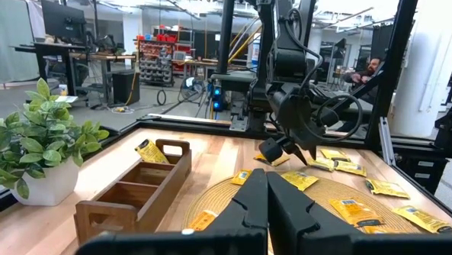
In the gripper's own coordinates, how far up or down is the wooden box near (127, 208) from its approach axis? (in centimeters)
down by 12.7cm

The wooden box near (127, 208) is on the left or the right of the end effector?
left

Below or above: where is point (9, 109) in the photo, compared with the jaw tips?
above

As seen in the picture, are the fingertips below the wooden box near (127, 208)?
no

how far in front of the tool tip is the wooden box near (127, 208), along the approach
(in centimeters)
15.4cm

